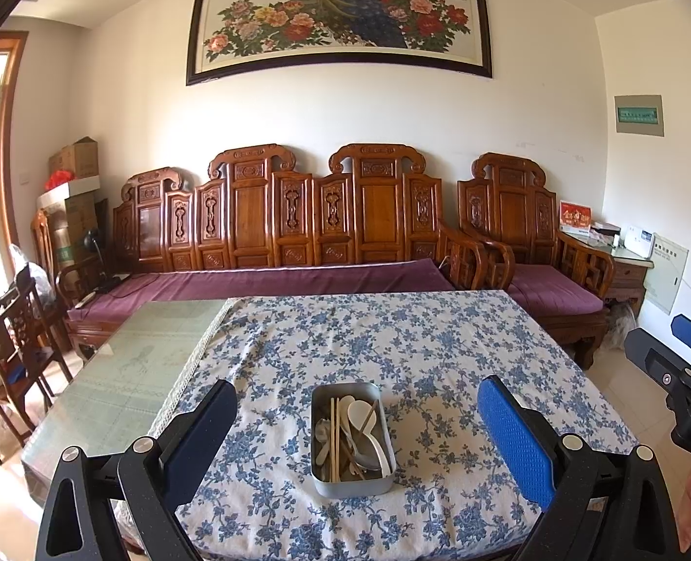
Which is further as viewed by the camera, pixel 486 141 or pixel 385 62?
pixel 486 141

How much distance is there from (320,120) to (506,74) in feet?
3.88

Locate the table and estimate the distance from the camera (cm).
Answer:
(114, 383), 55.9 cm

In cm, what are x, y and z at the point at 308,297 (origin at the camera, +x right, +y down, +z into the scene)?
(-12.3, 5.6, 98.0)

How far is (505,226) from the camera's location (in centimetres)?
156.1

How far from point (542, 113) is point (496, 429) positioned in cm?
208.7

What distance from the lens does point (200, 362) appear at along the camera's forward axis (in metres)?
0.66

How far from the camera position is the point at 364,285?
133.2cm

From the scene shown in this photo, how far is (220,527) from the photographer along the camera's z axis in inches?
11.57

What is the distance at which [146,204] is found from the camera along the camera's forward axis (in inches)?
61.60

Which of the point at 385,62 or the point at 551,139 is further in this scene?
the point at 551,139

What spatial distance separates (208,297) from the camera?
4.170 feet

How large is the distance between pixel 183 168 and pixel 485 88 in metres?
1.86

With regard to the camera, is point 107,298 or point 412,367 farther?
point 107,298

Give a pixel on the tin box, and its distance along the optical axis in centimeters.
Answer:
(352, 440), 44.5 centimeters

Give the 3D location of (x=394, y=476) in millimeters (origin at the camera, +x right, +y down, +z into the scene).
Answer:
(67, 277, 356)

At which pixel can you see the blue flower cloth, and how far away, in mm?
[407,345], 721 mm

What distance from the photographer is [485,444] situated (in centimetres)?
42.5

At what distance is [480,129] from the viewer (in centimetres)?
146.4

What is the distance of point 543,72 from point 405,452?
2197mm
